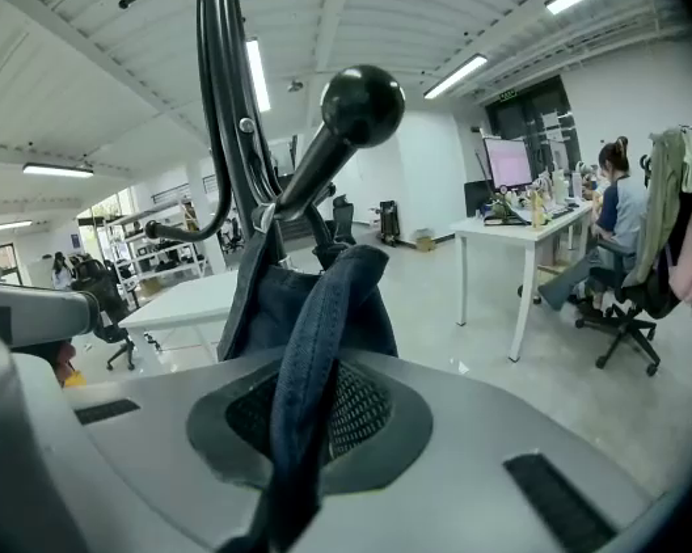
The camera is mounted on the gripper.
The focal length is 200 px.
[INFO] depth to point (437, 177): 307.0 cm.
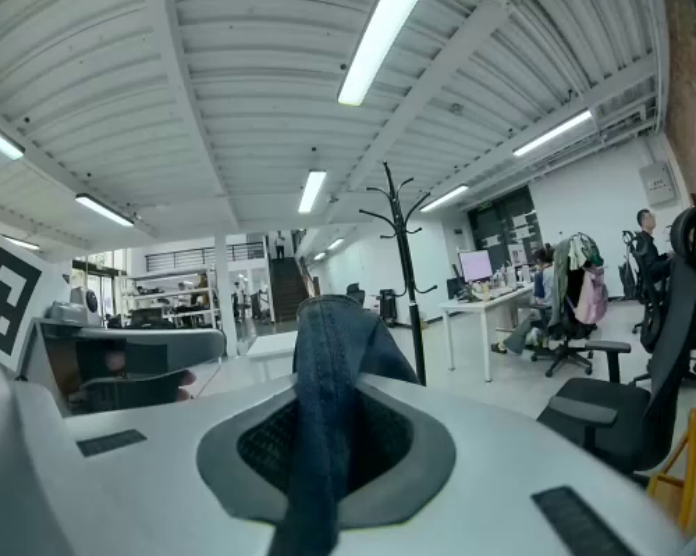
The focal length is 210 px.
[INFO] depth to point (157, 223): 323.5 cm.
